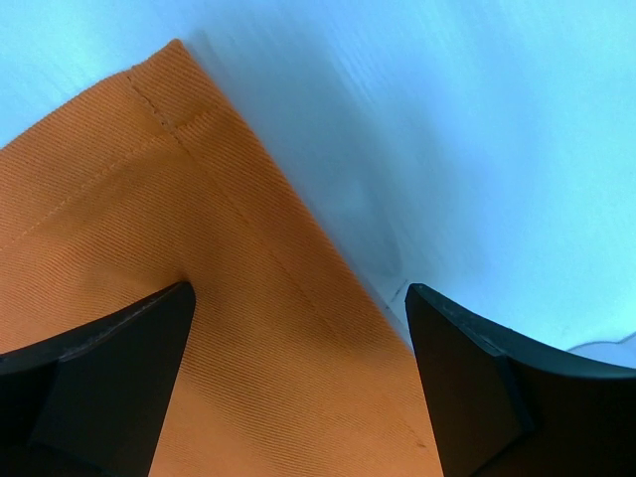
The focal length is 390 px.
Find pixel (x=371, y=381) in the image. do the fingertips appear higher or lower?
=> higher
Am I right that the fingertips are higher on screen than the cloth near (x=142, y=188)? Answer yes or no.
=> no
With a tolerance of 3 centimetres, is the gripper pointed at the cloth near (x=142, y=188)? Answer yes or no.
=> no
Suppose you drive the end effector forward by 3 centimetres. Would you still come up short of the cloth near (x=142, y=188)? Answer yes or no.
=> no
